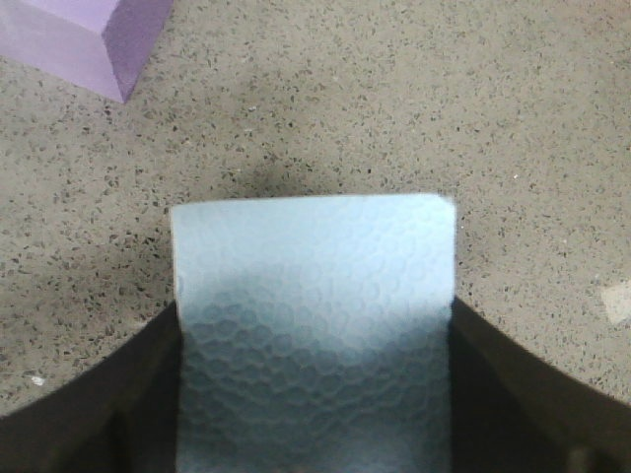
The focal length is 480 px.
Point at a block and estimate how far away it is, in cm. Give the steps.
Position in the image: (314, 300)
Edge pixels: (183, 333), (447, 333)
Size in the image = 447 − 183 = 264 px
Actual size ≈ 5.4 cm
Depth = focal length × actual size ÷ size in the image = 480 × 5.4 ÷ 264 = 9.8 cm
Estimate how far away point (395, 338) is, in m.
0.100
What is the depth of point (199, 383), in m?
0.097
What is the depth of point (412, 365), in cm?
10.0
